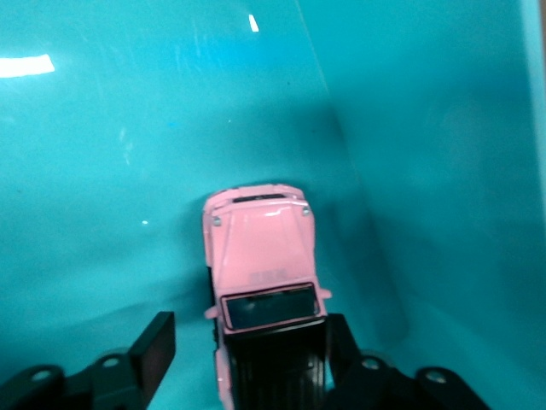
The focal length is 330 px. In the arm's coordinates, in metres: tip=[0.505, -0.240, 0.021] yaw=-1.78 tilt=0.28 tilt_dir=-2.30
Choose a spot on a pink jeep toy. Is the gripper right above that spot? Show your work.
Pink jeep toy: pixel (268, 312)
Spot straight below the gripper: (253, 326)
Gap right in the picture: about 0.004 m
Gap up in the picture: about 0.019 m
Picture right, in the arm's axes = (cos(yaw), sin(yaw)) = (cos(-1.78), sin(-1.78)) = (-0.208, -0.978)
Picture up, in the arm's axes = (-sin(yaw), cos(yaw)) = (0.978, -0.208)
Move = gap right * picture right + gap up * picture up = 0.004 * (-0.208, -0.978) + 0.019 * (0.978, -0.208) = (0.018, -0.008) m
New position = tip + move = (0.505, -0.240) + (0.018, -0.008) = (0.523, -0.248) m
Distance to move = sqrt(0.018^2 + (-0.008)^2) = 0.01970 m
Lined up (within 0.02 m)? 0.01970 < 0.02, so yes
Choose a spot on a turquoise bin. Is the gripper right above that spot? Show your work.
Turquoise bin: pixel (397, 108)
Spot straight below the gripper: (253, 326)
Gap right in the picture: about 0.058 m
Gap up in the picture: about 0.103 m
Picture right, in the arm's axes = (cos(yaw), sin(yaw)) = (cos(-1.78), sin(-1.78)) = (-0.208, -0.978)
Picture up, in the arm's axes = (-sin(yaw), cos(yaw)) = (0.978, -0.208)
Move = gap right * picture right + gap up * picture up = 0.058 * (-0.208, -0.978) + 0.103 * (0.978, -0.208) = (0.089, -0.078) m
New position = tip + move = (0.505, -0.240) + (0.089, -0.078) = (0.594, -0.318) m
Distance to move = sqrt(0.089^2 + (-0.078)^2) = 0.118 m
Lined up (within 0.02 m)? 0.118 >= 0.02, so no
